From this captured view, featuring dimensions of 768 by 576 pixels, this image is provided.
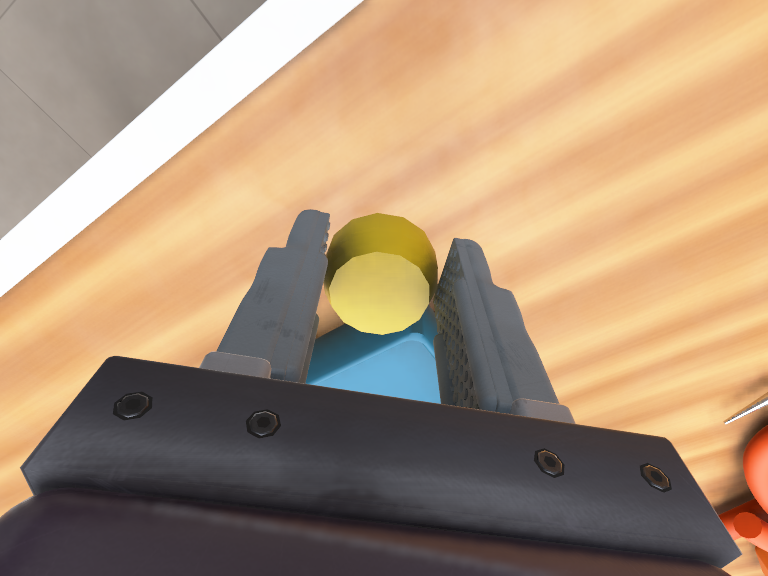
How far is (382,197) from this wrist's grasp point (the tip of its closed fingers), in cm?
11.2

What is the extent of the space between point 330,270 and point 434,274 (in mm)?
37

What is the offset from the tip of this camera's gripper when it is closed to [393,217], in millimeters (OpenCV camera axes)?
(3, -15, 0)

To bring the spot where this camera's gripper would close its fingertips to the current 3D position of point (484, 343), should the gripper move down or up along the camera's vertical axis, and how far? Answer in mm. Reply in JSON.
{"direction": "down", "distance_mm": 24}

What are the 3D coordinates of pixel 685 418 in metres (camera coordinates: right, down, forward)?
(0.265, 0.115, 0.368)

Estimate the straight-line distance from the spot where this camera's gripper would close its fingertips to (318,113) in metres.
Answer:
0.120

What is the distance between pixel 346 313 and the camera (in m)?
0.153

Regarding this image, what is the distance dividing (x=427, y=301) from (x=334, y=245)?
0.127 ft

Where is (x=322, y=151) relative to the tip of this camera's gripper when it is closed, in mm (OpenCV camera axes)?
(-36, -68, 88)

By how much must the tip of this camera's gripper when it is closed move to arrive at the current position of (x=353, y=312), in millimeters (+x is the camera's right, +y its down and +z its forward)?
(-12, 20, 0)

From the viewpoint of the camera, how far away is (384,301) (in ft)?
0.492

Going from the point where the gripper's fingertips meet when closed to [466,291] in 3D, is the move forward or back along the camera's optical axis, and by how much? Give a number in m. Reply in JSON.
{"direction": "back", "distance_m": 0.033}

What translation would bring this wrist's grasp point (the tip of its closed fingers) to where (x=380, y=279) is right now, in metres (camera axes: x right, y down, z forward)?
(-0.002, 0.008, -0.008)

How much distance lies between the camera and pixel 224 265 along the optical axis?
0.936 ft

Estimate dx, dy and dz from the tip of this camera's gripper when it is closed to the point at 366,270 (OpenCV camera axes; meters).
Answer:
(-0.006, 0.005, -0.010)

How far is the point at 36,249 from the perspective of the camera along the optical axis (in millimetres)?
273

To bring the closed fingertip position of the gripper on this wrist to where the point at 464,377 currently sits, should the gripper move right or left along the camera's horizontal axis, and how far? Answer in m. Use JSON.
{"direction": "right", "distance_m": 0.020}

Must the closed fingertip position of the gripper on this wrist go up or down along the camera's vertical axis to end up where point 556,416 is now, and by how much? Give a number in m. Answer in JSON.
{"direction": "down", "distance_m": 0.036}

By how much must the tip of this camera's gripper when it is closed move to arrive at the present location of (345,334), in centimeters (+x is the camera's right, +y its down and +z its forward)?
(-2.7, 4.4, 14.2)

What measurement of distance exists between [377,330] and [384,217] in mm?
42
